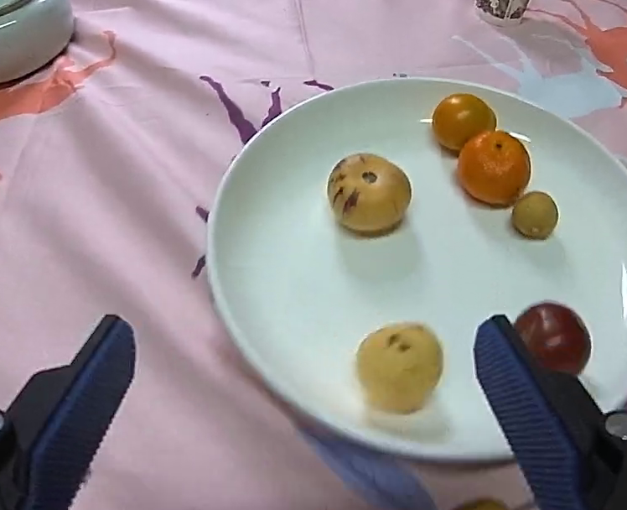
**Question:** Say whether the spot at column 246, row 254 sits closer to the lens than the spot at column 255, row 335 does.
**Answer:** No

**Question:** Between the spot at column 470, row 309 and the spot at column 432, row 111, which is at greater depth?
**Answer:** spot at column 432, row 111

**Question:** Tell me which of the spot at column 36, row 154 and the spot at column 195, row 451 is more distant from the lens.
**Answer:** spot at column 36, row 154

**Question:** For the log: distance between the spot at column 470, row 309 and the spot at column 246, row 254, in cm? Leave out the unit.
**Answer:** 12.1

